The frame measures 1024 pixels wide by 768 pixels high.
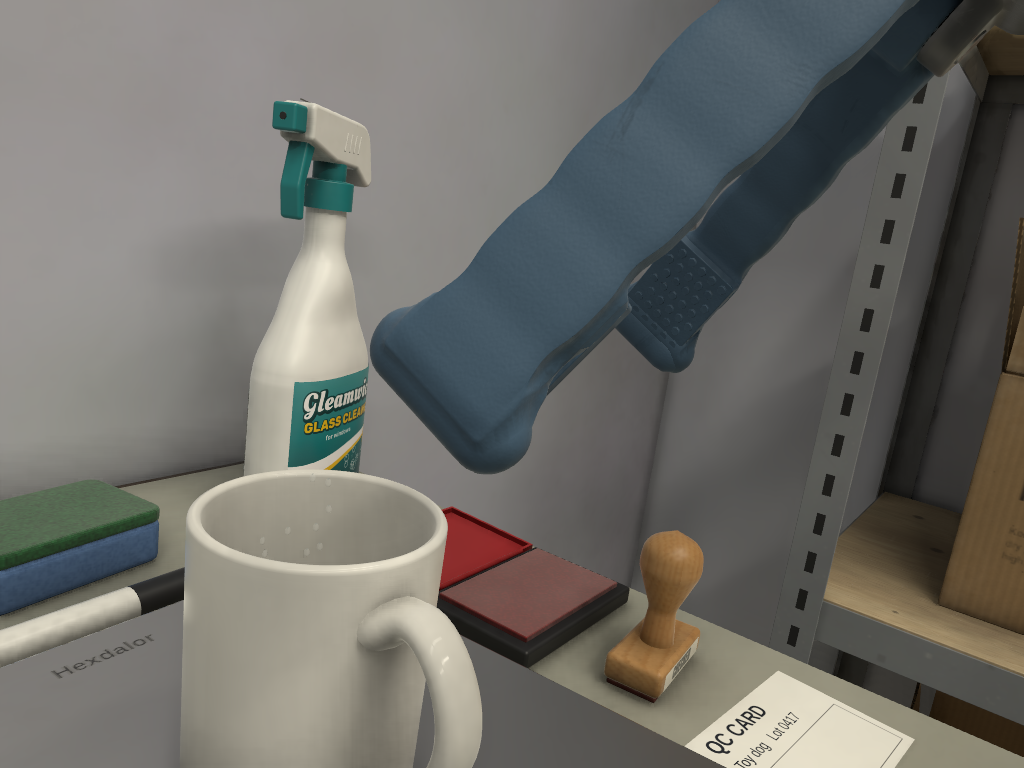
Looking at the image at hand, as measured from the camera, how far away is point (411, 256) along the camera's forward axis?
0.74m

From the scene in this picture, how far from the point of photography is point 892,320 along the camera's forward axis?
107.6 centimetres

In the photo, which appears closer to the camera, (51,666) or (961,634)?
(51,666)

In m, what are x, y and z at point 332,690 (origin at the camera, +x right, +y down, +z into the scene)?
(-0.050, 0.086, 0.219)

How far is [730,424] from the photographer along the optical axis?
4.027ft

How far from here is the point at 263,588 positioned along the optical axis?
20.9 cm

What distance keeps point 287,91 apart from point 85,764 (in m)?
0.48

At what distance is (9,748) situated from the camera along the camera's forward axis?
0.26m

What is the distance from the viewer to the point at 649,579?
0.39 meters

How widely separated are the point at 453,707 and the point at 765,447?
1.08m

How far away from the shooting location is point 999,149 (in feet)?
3.21

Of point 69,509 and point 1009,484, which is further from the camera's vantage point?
point 1009,484

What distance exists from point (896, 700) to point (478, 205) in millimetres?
925

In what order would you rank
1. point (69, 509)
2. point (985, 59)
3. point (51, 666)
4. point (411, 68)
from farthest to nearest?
1. point (985, 59)
2. point (411, 68)
3. point (69, 509)
4. point (51, 666)

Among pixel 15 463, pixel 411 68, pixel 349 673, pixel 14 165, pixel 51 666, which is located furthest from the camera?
pixel 411 68

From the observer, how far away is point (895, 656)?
0.69 m

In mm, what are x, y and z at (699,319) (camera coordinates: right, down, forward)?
(60, -21, 248)

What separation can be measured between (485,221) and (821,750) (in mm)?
590

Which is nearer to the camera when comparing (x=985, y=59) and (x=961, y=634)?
(x=961, y=634)

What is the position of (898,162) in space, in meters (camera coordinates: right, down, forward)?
(0.322, -0.185, 0.649)

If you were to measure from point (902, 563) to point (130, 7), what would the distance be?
85.8cm

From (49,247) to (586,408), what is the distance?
726mm

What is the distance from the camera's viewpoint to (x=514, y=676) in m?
0.34
